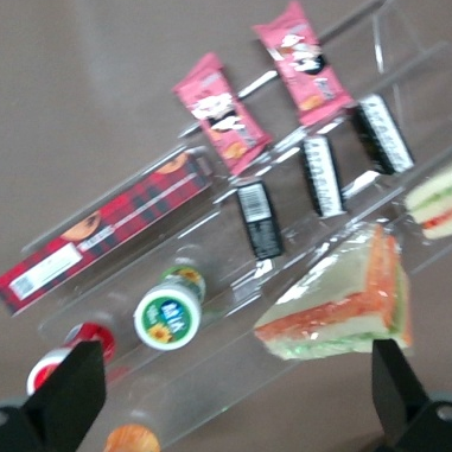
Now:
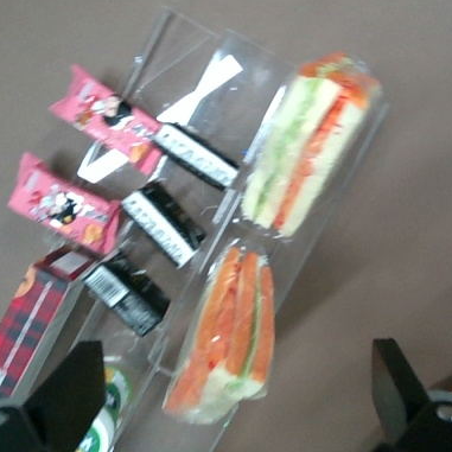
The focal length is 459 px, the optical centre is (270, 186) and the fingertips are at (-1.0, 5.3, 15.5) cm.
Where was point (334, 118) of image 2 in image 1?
out of view
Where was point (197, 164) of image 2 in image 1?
[384, 141]
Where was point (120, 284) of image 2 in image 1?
[266, 206]
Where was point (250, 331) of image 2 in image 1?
[397, 299]
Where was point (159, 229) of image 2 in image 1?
[323, 178]
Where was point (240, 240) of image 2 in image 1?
[387, 221]
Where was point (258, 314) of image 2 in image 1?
[401, 288]
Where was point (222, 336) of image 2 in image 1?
[385, 293]
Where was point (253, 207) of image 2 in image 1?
[420, 200]
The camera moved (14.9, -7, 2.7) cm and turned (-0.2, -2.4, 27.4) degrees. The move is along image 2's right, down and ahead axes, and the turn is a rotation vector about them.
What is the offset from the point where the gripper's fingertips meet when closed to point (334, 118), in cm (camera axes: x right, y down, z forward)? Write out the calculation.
Match in image 1: out of view, so can't triangulate
Estimated depth ≈ 27.6 cm
Right of the camera = (x - centre x) × depth / focal length = (334 - 270) × 27.6 / 459 = 3.8 cm
Down from the camera = (y - centre y) × depth / focal length = (118 - 186) × 27.6 / 459 = -4.1 cm
Offset = (right, down, depth) - fingertips = (3.8, -4.1, 27.6) - (-1.0, 5.3, 15.5) = (4.8, -9.4, 12.1) cm
Between the fingers? no
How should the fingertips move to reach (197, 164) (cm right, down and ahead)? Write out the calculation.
Match in image 1: (384, 141)
Lens distortion: small
Corrected for the turn = (384, 141) rotated by (0.2, 2.4, -27.4) degrees = (370, 87)
Disparity in x = 370 - 197 = 173 px
Pixels from centre = 370 - 270 = 100 px
Depth = (focal length × move right - pixels from centre × move ahead) / disparity = (459 × 14.9 - 100 × 2.7) / 173 = (6839.1 - 270) / 173 = 6569.1 / 173 = 38.0 cm
Right of the camera = (x - centre x) × depth / focal length = (197 - 270) × 38.0 / 459 = -6.0 cm
Down from the camera = (y - centre y) × depth / focal length = (164 - 186) × 38.0 / 459 = -1.8 cm
Offset = (right, down, depth) - fingertips = (-6.0, -1.8, 38.0) - (-1.0, 5.3, 15.5) = (-5.0, -7.1, 22.5) cm
Between the fingers? no
